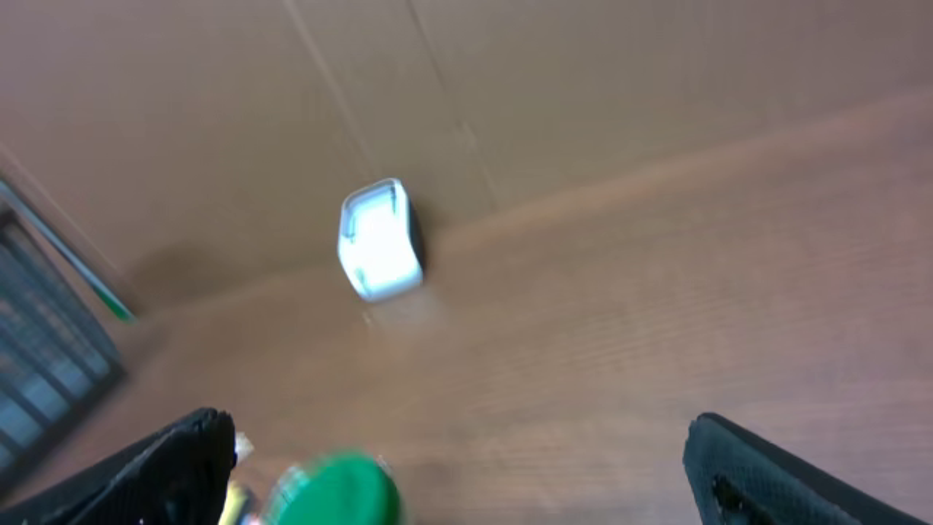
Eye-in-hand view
- pre-approach gripper alignment for the green-lidded jar (cm; count right and down as positive): -6.4, +13.6
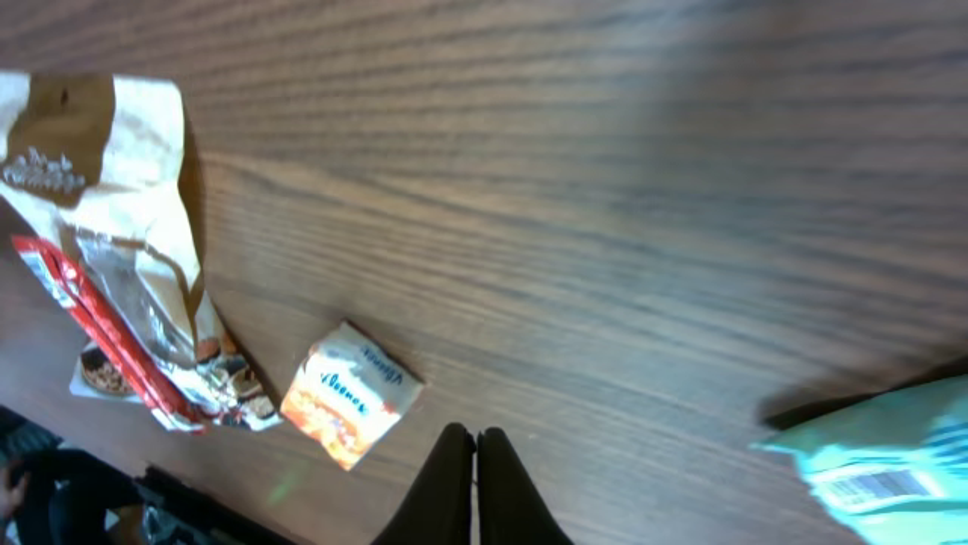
- pre-approach gripper alignment for the teal packet (cm; count right and down as positive): +11.0, +3.0
